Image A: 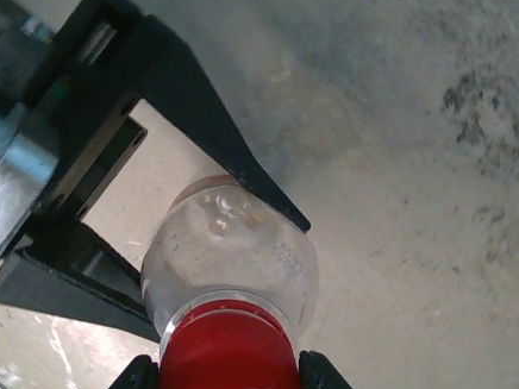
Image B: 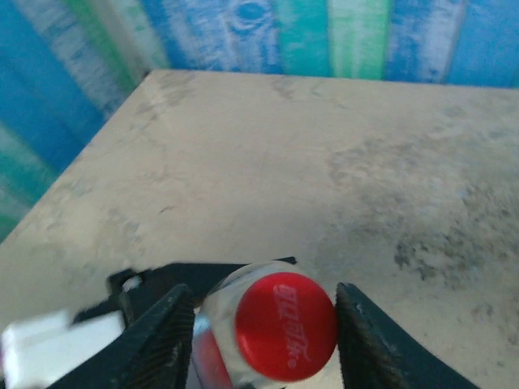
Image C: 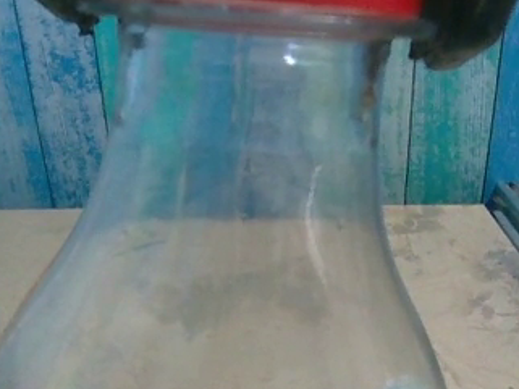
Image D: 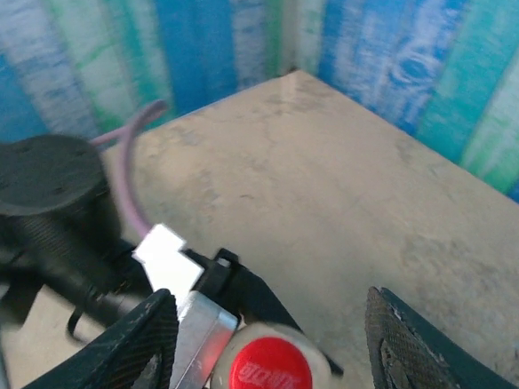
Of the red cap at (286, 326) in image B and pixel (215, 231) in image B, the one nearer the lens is the red cap at (286, 326) in image B.
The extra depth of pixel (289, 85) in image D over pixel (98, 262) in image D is 59 centimetres.
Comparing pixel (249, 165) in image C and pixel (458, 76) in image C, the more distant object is pixel (458, 76) in image C.
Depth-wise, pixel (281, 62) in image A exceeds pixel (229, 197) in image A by 17 centimetres.
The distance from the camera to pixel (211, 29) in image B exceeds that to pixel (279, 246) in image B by 21 centimetres.
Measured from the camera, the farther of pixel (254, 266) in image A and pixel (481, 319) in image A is pixel (481, 319) in image A.
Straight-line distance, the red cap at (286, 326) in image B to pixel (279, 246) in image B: 32 centimetres.
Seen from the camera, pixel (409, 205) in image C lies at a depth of 64 centimetres.
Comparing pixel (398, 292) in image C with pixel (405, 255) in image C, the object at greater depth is pixel (405, 255) in image C.
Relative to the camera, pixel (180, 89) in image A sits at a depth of 14 centimetres.
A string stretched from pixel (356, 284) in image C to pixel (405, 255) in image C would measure 48 centimetres.
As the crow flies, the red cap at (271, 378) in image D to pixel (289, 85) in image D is 73 centimetres.
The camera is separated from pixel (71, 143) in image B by 66 centimetres.
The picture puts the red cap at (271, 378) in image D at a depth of 12 centimetres.
